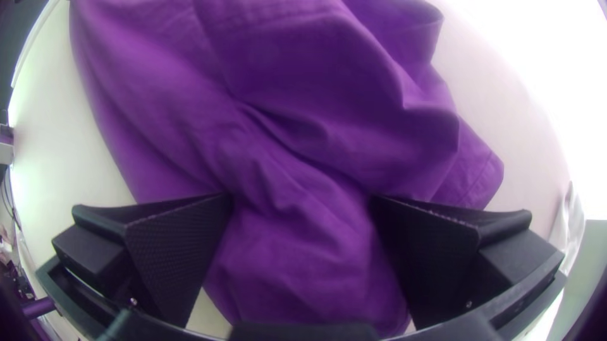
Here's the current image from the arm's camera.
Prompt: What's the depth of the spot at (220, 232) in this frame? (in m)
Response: About 0.088 meters

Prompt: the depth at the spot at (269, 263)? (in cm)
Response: About 8.2 centimeters

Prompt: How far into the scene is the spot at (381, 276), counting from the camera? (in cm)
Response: About 8.1 centimeters

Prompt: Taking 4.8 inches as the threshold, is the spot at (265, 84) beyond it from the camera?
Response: No

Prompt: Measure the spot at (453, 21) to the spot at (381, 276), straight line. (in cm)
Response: About 19.2 centimeters

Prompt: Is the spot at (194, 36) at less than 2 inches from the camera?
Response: No

